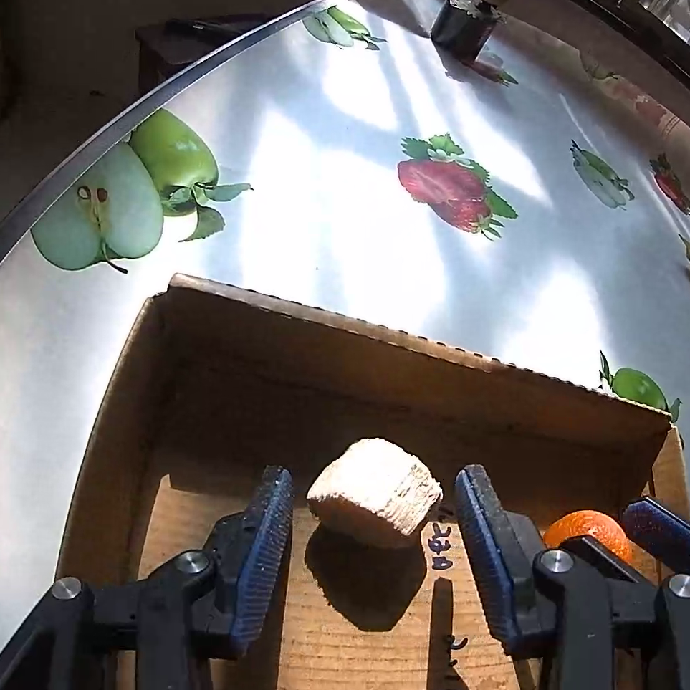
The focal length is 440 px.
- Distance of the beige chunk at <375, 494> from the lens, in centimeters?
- 10.7 cm
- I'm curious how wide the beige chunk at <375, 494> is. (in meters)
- 0.029 m
